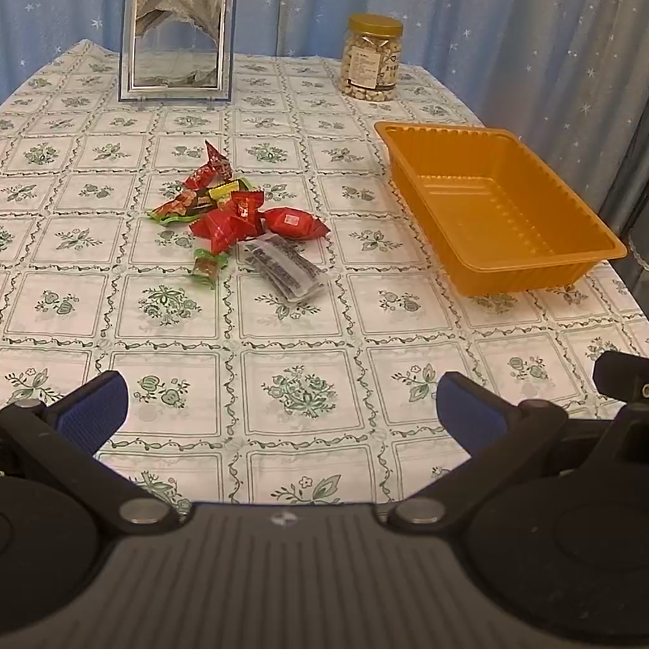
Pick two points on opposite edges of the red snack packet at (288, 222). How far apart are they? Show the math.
True size: about 6.5 cm
Edge pixels: (263, 215), (327, 233)
Size in the image = sqrt((327 - 263)^2 + (233 - 215)^2) = 66 px
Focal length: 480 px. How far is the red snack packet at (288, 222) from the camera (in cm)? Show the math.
Distance from the camera = focal length * true size / size in the image = 480 * 6.5 / 66 = 47.3 cm
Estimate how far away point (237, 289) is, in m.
0.41
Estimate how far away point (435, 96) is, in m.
0.81
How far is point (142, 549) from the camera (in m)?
0.05
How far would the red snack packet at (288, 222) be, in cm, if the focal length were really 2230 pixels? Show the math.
Distance from the camera = focal length * true size / size in the image = 2230 * 6.5 / 66 = 219.6 cm
